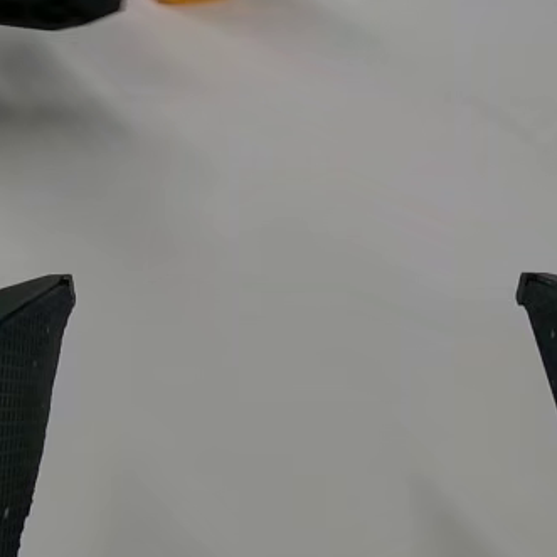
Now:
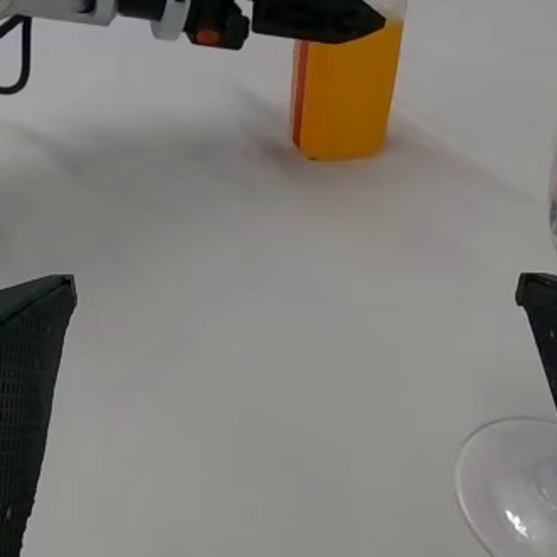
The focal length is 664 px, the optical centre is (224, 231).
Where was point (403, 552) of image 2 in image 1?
[261, 360]
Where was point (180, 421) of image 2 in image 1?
[49, 263]
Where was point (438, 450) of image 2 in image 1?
[298, 271]
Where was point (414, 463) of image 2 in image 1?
[276, 284]
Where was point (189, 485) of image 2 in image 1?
hidden
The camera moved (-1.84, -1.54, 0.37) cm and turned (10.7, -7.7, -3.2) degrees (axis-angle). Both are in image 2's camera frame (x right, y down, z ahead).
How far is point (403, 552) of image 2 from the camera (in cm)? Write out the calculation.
In image 1: (261, 360)
Lens distortion: small
With the camera's turn undone = (261, 360) rotated by (-10.7, 7.7, 3.2) degrees = (345, 503)
Shift in x = 345 − 403 = -58 px
Pixels from centre = 345 − 224 = 121 px
Depth = (focal length × move right − pixels from centre × move ahead) ÷ shift = (664 × (-1.84) − 121 × 0.37) ÷ (-58) = (-1221.76 − 44.77) ÷ (-58) = -1266.53 ÷ (-58) = 21.8 cm
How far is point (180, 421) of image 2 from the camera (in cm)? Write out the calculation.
In image 1: (49, 263)
Lens distortion: small
With the camera's turn undone = (49, 263) rotated by (-10.7, 7.7, 3.2) degrees = (134, 380)
Shift in x = 134 − 180 = -46 px
Pixels from centre = 134 − 224 = -90 px
Depth = (focal length × move right − pixels from centre × move ahead) ÷ shift = (664 × (-1.84) − (-90) × 0.37) ÷ (-46) = (-1221.76 − (-33.3)) ÷ (-46) = -1188.46 ÷ (-46) = 25.8 cm
